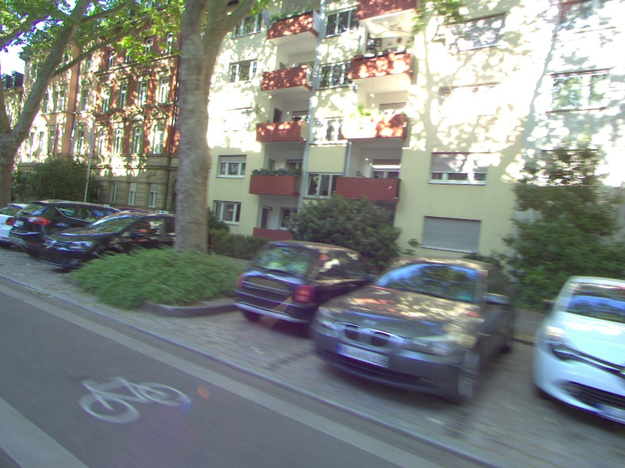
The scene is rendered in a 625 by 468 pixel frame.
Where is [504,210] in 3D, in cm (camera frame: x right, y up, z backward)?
(759, 88, -1482)

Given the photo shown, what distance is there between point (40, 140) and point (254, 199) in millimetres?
27124

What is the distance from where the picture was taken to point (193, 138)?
8808 mm

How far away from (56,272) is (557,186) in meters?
14.0

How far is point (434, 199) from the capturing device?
16463 mm

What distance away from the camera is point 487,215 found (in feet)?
49.8

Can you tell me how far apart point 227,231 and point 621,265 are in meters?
16.6

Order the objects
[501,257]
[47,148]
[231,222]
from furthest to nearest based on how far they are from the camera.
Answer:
[47,148], [231,222], [501,257]

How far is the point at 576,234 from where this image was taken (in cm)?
1105

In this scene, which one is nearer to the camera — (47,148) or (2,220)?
(2,220)

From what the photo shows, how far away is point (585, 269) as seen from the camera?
421 inches

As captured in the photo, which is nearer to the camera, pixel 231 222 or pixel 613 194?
pixel 613 194

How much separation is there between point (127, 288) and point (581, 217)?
40.0 feet

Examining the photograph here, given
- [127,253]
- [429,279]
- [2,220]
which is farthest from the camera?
[2,220]

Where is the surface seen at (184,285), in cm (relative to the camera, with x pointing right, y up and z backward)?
(-232, -92, -719)

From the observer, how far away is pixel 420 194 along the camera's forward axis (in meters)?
16.8

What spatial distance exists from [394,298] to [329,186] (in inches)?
604

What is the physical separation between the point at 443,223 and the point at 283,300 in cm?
1232

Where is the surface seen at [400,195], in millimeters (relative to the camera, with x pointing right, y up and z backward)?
(3995, 1663, -17341)

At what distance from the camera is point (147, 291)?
6708mm

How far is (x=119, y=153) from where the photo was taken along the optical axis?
1203 inches

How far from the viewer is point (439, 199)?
16346 millimetres

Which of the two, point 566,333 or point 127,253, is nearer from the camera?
point 566,333
